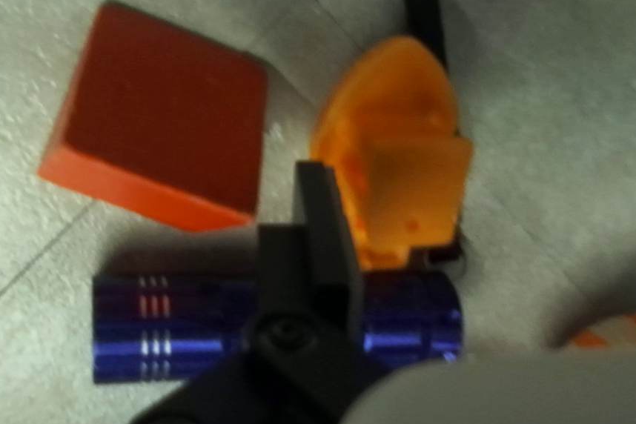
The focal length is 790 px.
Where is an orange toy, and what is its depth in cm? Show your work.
Position in the image: (398, 164)
Opposite edges: (354, 64), (438, 248)
Span in pixels = sqrt((438 - 354)^2 + (248 - 64)^2) = 202 px
Real span: about 4.1 cm
Distance from the camera = focal length * real span / span in pixels = 790 * 4.1 / 202 = 16.0 cm
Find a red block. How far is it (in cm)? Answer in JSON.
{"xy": [153, 111], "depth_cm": 15.5}
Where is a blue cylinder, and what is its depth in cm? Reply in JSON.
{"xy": [169, 333], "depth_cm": 17.5}
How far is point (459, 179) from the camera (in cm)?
15.3
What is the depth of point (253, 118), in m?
0.167
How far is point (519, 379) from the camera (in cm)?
7.9
